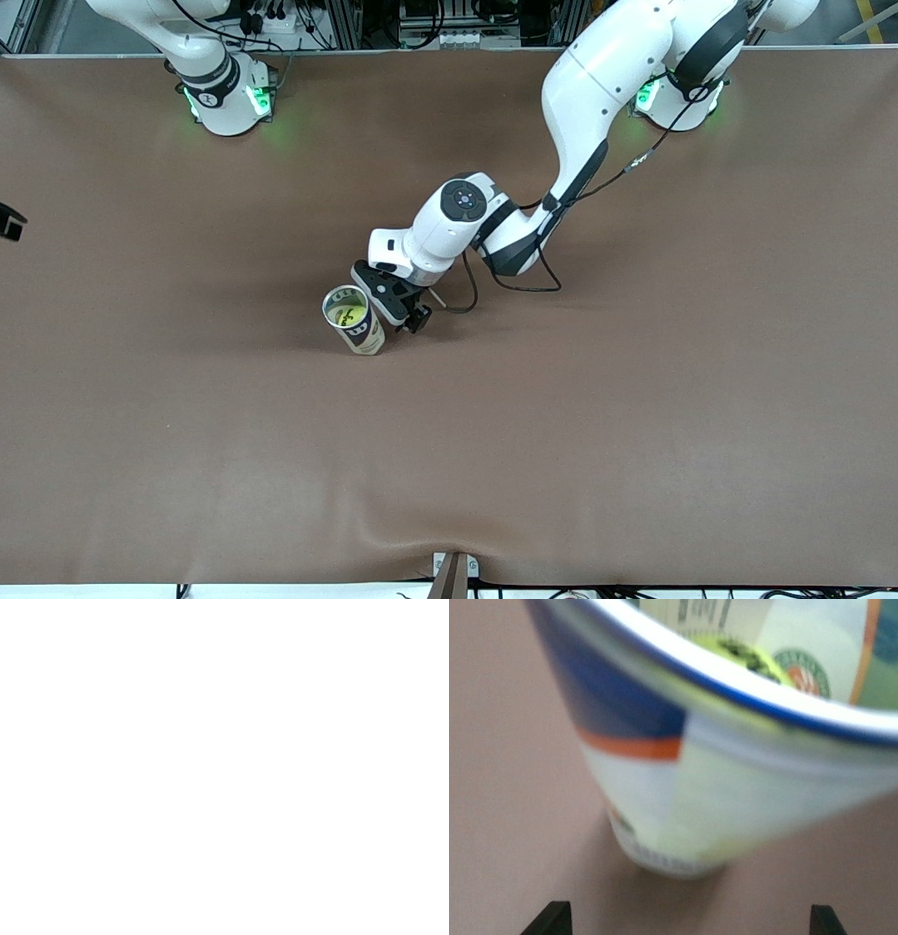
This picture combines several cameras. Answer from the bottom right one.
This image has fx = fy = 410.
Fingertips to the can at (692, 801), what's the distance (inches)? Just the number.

4.0

